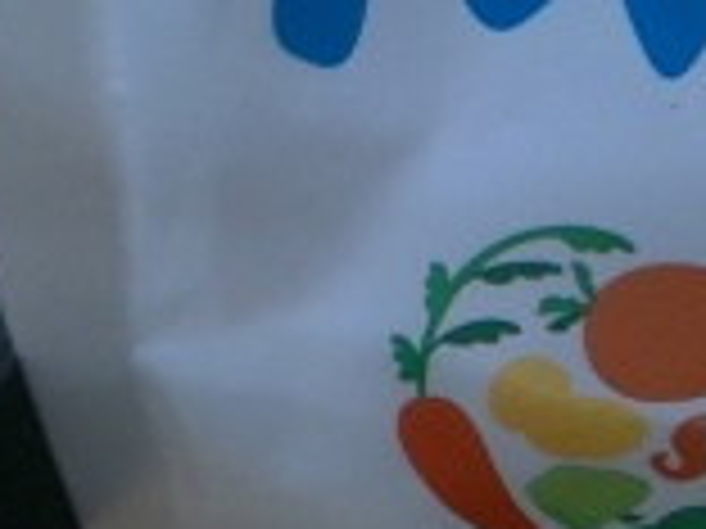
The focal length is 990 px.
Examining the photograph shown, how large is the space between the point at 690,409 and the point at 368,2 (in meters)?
0.035

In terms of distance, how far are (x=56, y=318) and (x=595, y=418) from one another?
0.037 metres

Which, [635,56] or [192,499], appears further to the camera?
[192,499]

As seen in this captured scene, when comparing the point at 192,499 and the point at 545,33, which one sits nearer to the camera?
the point at 545,33

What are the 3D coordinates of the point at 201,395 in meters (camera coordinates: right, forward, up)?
(-0.010, 0.067, -0.009)

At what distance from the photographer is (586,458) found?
0.225ft

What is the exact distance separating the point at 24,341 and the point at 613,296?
0.132ft

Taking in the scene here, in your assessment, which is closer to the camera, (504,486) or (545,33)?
(545,33)

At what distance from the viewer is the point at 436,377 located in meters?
0.064

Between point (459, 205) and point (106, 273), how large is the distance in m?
0.023

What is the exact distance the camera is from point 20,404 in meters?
0.074

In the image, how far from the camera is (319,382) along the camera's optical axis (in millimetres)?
65

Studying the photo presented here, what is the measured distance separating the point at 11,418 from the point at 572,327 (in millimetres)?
41

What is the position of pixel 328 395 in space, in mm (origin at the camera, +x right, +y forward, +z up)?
(-2, 66, -9)

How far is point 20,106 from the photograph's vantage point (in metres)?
0.054

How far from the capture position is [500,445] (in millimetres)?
68

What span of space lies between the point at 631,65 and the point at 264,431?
0.035 metres

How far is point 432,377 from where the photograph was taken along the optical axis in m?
0.064

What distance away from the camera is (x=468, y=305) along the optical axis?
6.1 centimetres

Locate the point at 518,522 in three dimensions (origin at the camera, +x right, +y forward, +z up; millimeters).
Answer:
(13, 74, -20)

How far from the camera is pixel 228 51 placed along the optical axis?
0.051 m
